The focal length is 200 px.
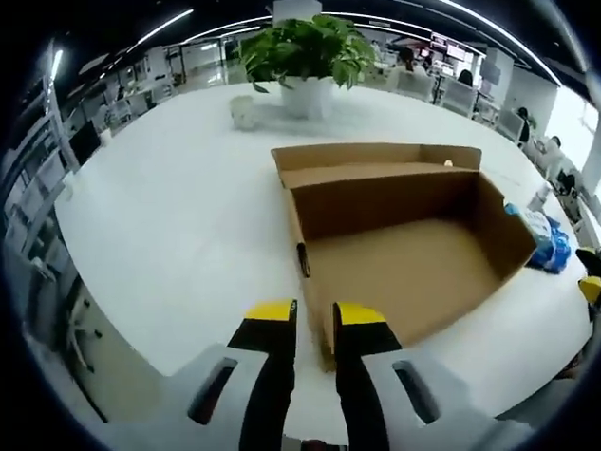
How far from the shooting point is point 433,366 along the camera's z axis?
0.144ft

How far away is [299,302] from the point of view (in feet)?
0.654

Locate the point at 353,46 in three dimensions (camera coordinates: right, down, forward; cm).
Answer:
(12.8, -44.8, 34.4)

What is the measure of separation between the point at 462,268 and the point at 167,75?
6168 millimetres

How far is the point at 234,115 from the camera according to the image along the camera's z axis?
0.436 meters

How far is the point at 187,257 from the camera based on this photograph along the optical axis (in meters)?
0.234

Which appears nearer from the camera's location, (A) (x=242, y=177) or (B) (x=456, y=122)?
(A) (x=242, y=177)

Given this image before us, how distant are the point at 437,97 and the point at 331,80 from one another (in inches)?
131.36

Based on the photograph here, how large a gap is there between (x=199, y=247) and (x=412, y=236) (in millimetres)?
283

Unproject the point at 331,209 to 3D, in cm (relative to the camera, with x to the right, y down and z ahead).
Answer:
(3.3, -1.7, 20.9)

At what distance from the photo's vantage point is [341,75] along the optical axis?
1.039ft

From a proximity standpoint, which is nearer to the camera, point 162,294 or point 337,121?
point 162,294

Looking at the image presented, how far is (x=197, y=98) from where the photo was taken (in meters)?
0.844

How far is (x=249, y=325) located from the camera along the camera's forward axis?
0.083m

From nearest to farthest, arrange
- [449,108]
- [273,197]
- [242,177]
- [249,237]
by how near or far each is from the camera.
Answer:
[249,237], [273,197], [242,177], [449,108]

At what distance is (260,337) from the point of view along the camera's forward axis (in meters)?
0.075

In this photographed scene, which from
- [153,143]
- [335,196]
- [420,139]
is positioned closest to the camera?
[335,196]

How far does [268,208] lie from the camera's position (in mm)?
284

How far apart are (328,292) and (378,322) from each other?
0.126 meters

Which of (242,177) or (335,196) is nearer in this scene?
(335,196)

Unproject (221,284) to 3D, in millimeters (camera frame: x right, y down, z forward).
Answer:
(-91, 68, 212)

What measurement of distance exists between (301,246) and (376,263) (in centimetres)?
11.7

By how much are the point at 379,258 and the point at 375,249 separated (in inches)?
0.54
